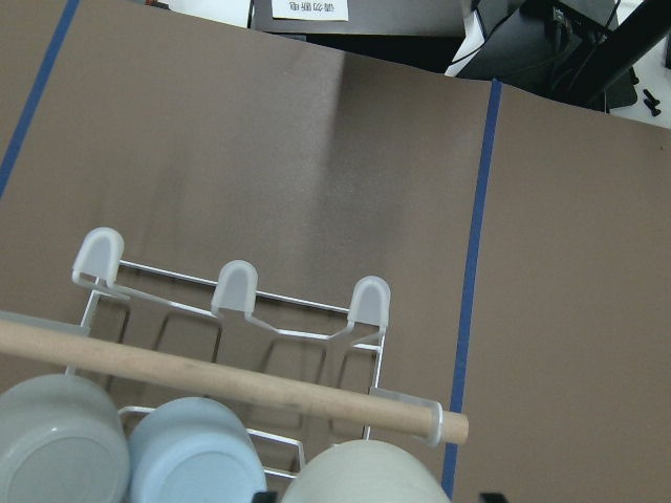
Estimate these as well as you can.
Prompt: Tell me the depth offset from pixel (367, 316) to pixel (425, 397). In inches, please. No need to be exact.
Response: 6 inches

Prompt: From the camera's point of view, is pixel (128, 189) or pixel (360, 40) farther away?
Response: pixel (360, 40)

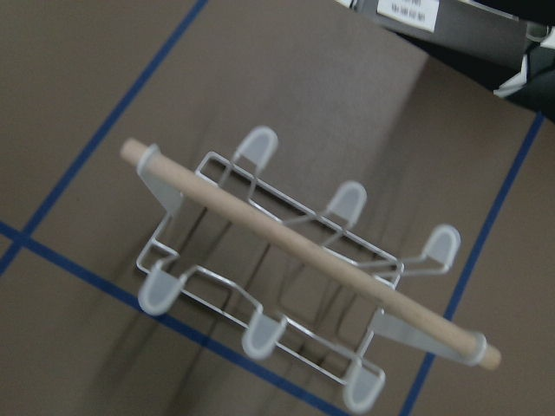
Prompt: From the camera's point of view, is pixel (414, 232) or pixel (470, 38) farther away?
Response: pixel (470, 38)

